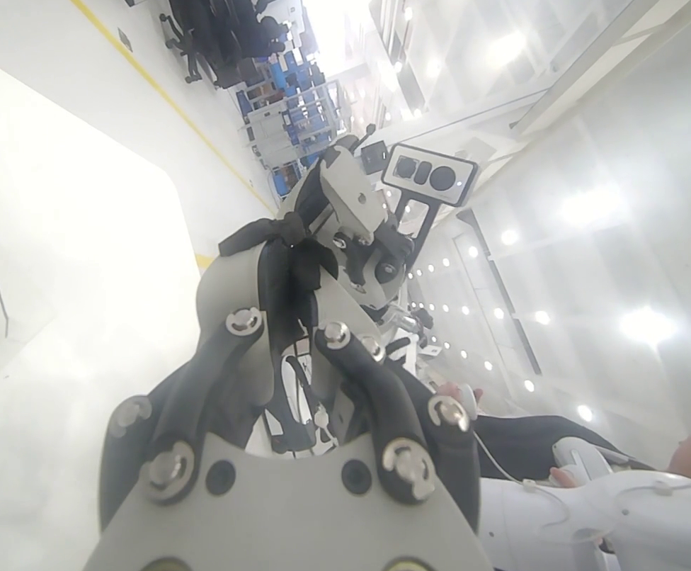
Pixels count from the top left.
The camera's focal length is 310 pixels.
[INFO] point-to-point distance the surface at (617,190)–the surface at (1,51): 8.60 m
[INFO] Distance (the surface at (620,338), the surface at (508,334)): 2.11 m
[INFO] the surface at (1,51) depth from viewpoint: 0.91 m
